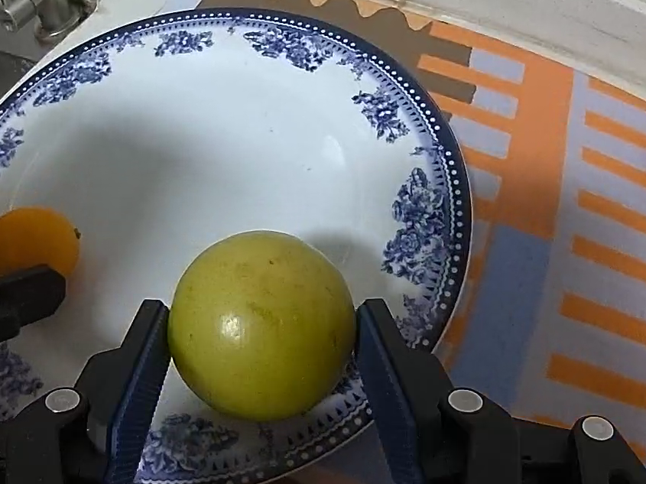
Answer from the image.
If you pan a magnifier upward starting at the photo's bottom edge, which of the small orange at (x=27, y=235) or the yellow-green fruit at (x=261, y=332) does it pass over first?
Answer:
the yellow-green fruit
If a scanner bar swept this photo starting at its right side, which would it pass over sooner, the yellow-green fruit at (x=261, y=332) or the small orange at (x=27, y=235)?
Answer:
the yellow-green fruit
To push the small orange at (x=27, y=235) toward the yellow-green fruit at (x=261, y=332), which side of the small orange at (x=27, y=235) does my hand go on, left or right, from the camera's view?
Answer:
left
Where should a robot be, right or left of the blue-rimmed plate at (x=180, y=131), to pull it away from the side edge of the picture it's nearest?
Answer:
right
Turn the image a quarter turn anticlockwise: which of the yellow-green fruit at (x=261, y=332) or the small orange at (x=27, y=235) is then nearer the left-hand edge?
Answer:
the small orange
